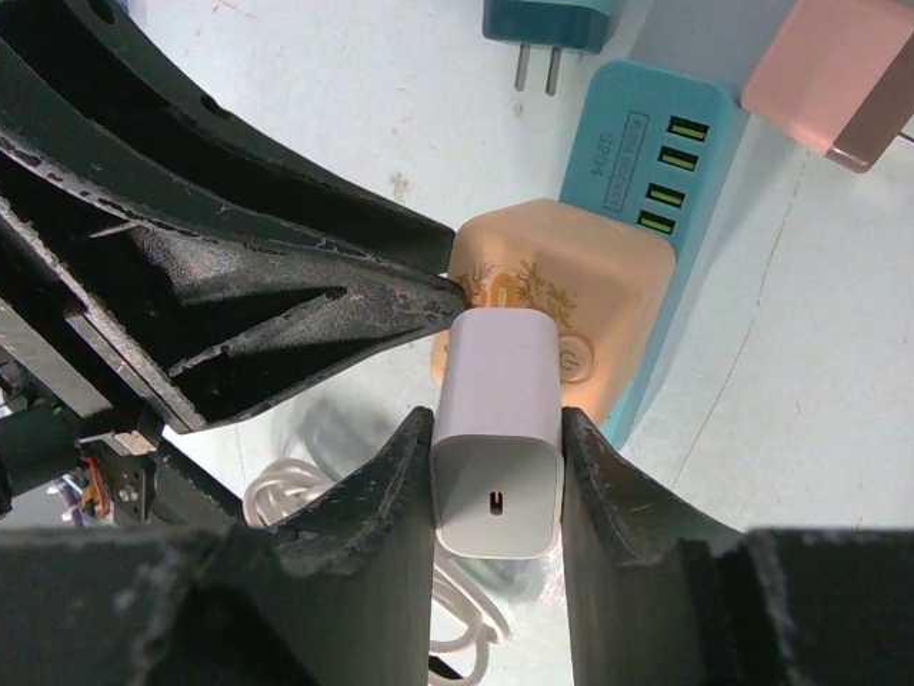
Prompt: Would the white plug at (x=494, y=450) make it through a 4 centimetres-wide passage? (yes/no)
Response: Yes

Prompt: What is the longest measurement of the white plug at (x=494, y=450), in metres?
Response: 0.057 metres

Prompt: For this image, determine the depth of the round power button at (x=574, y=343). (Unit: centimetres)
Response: 16.7 centimetres

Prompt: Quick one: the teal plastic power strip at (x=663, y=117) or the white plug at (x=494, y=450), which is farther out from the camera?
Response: The teal plastic power strip

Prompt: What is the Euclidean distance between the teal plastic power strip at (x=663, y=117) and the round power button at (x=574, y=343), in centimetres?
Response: 8.4 centimetres

